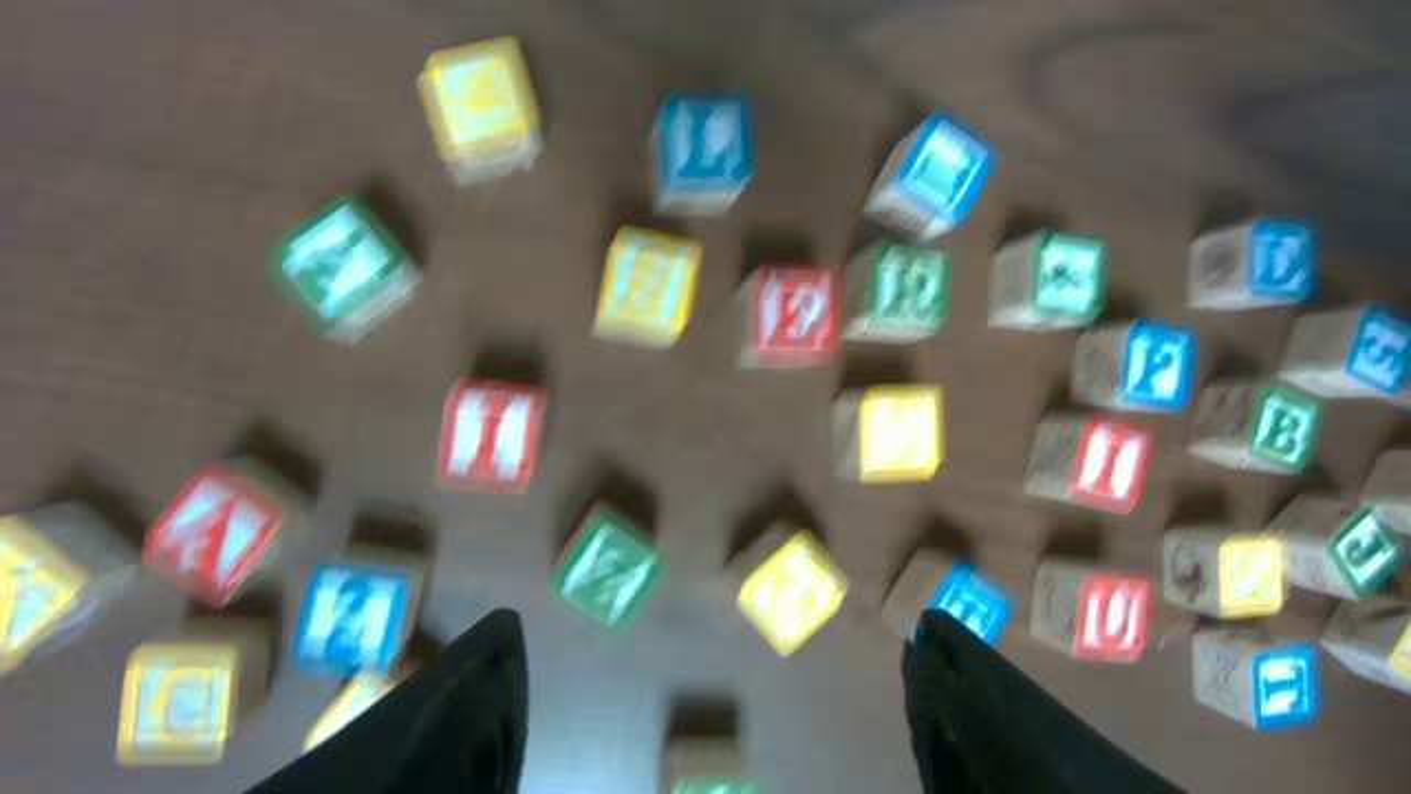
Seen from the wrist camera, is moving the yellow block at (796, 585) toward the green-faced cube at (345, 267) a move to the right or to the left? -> left
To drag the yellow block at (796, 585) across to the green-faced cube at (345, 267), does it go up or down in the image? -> up
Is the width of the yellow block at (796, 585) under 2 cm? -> no
